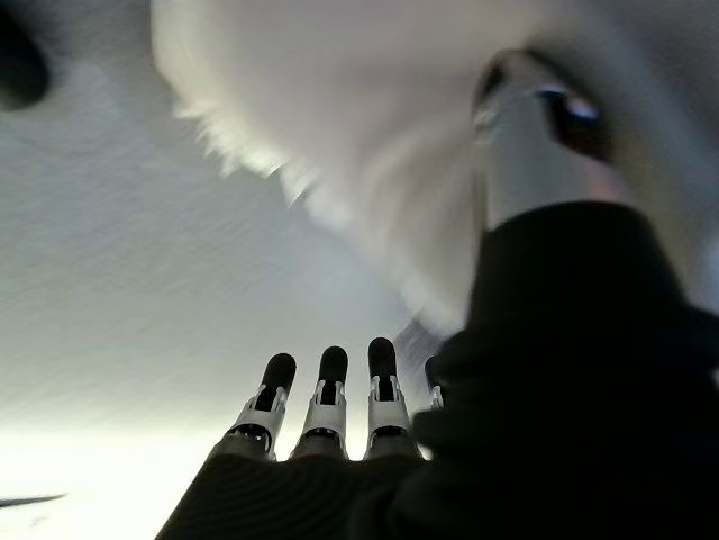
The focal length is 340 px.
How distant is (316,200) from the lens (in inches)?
12.17

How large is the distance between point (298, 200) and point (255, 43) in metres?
0.119

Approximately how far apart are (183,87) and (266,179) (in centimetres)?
8.2

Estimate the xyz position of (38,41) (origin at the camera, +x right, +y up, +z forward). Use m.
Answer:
(-0.177, 0.130, 0.188)

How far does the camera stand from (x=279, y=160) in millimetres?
275

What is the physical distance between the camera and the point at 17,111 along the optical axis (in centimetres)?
20.4

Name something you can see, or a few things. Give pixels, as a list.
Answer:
- cushion [371, 136]

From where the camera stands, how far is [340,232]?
1.119 ft

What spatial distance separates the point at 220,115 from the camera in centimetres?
24.5

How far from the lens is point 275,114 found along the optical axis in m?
0.250

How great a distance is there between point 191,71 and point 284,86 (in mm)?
59

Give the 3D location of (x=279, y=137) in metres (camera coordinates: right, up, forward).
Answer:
(-0.059, 0.105, 0.262)

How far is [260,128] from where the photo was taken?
0.255 metres

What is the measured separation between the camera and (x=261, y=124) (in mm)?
254
